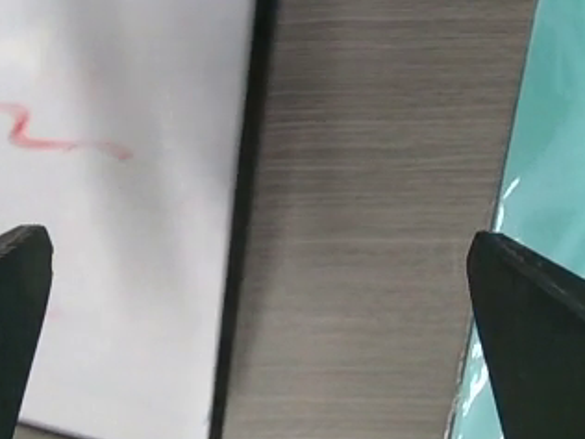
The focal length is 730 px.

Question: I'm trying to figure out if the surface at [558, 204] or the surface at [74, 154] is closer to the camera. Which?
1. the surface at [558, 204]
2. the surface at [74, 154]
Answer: 2

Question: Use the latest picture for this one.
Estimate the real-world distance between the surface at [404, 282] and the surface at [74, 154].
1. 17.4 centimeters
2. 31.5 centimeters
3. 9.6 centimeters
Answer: 1

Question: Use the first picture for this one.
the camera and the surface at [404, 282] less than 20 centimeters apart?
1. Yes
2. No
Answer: 2

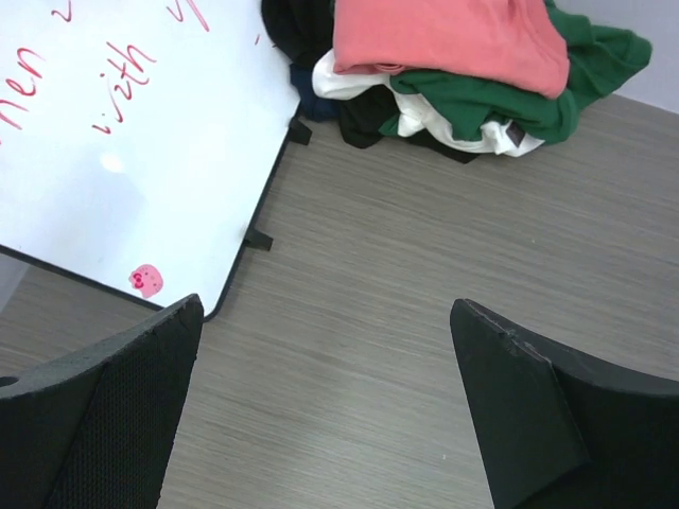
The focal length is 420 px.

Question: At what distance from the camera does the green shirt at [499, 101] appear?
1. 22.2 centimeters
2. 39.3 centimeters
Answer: 2

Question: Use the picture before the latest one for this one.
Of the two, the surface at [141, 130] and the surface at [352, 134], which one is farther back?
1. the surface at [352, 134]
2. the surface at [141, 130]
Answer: 1

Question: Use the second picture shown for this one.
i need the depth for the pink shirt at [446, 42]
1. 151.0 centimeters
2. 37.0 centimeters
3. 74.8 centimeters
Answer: 2

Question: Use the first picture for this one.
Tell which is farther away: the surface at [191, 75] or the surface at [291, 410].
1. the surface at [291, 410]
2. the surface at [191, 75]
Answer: 1

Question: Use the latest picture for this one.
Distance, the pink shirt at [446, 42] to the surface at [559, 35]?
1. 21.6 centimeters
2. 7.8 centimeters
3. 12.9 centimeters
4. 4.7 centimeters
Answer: 3

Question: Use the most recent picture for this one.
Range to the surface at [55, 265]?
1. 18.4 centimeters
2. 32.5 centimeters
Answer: 2

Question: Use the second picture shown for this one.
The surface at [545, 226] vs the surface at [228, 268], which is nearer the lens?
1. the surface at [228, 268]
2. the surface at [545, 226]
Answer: 1

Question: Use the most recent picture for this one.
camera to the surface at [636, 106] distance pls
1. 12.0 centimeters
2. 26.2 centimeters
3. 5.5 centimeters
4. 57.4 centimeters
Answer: 4

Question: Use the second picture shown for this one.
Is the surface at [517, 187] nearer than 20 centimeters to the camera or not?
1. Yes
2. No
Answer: 2

